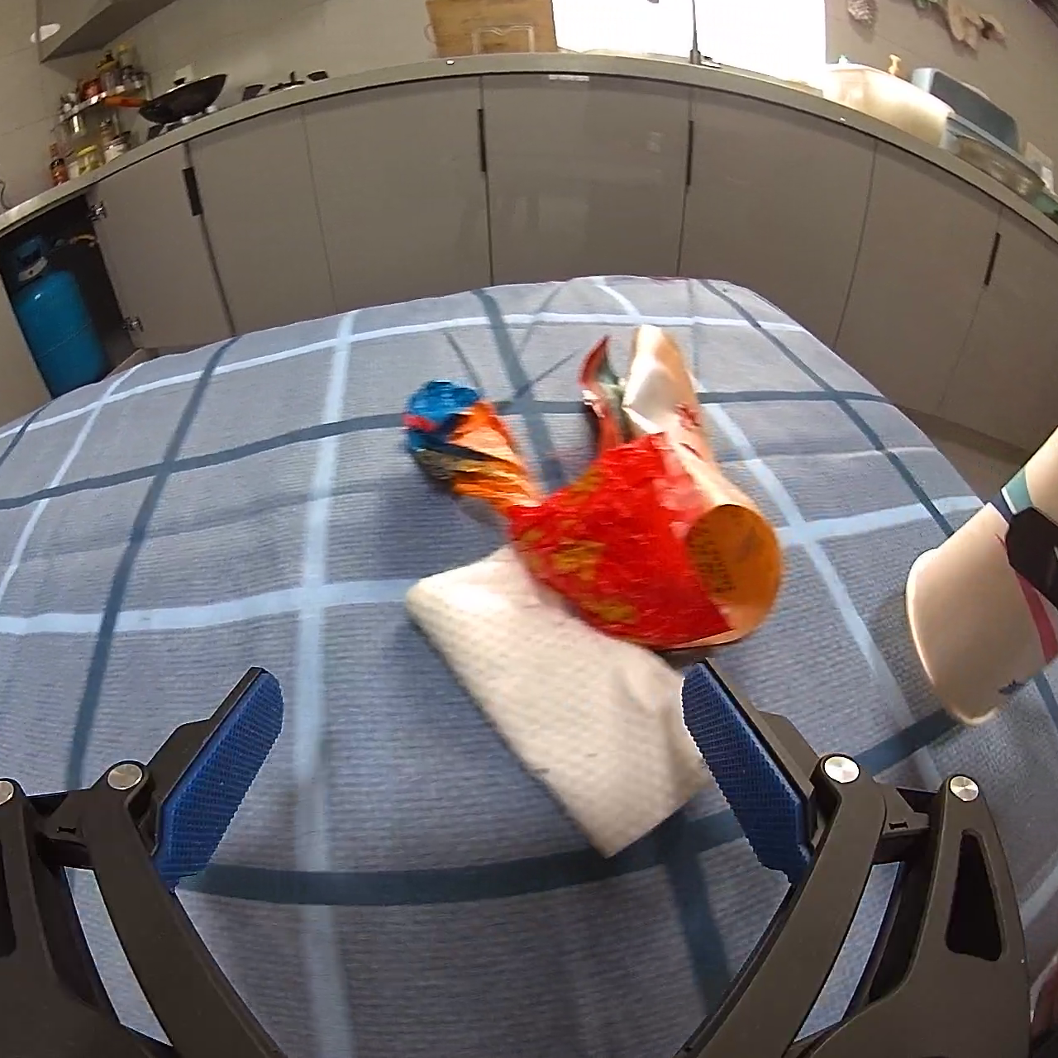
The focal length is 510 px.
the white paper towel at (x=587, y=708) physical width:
4.5 centimeters.
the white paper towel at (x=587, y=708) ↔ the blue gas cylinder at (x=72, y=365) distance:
184.7 centimeters.
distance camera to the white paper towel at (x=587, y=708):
13.7 centimeters.
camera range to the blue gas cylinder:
123.1 centimeters.
